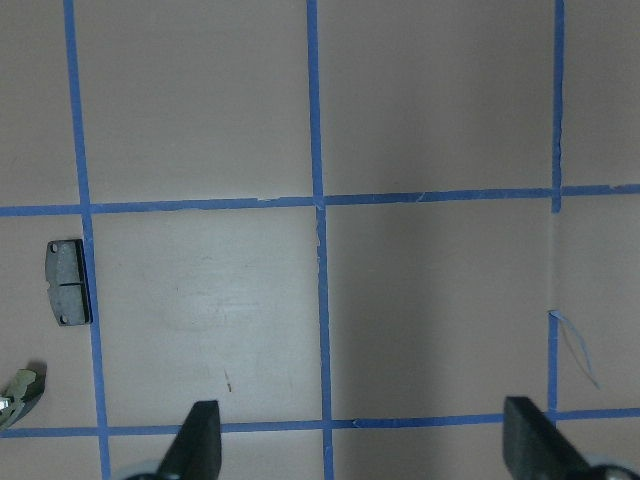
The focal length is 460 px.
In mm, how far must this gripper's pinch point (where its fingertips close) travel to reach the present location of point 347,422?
367

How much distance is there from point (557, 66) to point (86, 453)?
64.0cm

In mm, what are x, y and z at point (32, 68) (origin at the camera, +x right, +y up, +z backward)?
(-291, 174, -463)

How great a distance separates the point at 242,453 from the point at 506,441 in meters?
0.423

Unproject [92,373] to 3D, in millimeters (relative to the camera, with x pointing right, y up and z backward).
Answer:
(-246, -141, -495)

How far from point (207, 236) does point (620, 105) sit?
1.448 ft

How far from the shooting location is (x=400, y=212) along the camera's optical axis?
1.569ft

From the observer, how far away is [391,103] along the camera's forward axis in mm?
467

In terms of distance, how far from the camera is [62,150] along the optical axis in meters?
0.471

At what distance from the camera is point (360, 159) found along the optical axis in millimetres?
473

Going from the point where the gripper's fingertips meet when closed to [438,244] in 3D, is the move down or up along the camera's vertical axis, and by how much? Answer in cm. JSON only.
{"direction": "up", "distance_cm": 5.5}

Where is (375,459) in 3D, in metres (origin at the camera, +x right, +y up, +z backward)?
(0.057, -0.237, -0.504)

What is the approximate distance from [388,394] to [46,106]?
1.516 feet

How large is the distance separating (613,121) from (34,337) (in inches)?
25.25

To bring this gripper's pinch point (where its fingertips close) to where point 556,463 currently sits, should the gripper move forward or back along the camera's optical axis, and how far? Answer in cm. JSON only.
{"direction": "back", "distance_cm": 4.9}

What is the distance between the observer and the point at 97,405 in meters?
0.498

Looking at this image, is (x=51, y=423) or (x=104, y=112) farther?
(x=51, y=423)

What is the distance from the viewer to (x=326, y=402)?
498mm

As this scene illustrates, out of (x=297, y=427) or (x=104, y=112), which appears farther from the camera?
(x=297, y=427)

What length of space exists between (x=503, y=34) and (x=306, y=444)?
18.56 inches

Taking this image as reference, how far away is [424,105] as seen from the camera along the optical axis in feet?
1.534

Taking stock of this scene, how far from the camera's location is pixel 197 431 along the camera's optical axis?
125mm

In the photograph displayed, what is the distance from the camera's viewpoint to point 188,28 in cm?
46.0

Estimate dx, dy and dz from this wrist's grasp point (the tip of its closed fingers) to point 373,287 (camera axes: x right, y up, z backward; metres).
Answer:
(0.041, 0.010, -0.326)
